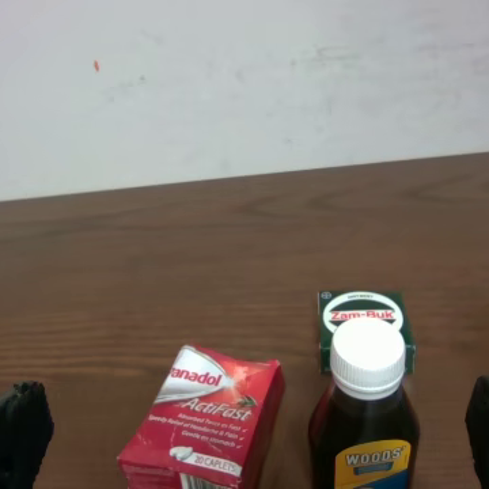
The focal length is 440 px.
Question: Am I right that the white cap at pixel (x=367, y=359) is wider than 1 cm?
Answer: Yes

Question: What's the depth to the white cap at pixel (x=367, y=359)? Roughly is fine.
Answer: 18 cm, roughly.

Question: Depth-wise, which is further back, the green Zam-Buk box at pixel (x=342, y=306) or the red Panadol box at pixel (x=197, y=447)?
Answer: The green Zam-Buk box, it's more distant.

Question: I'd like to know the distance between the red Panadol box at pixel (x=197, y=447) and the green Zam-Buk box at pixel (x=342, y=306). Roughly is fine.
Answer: I'd say 15 cm.

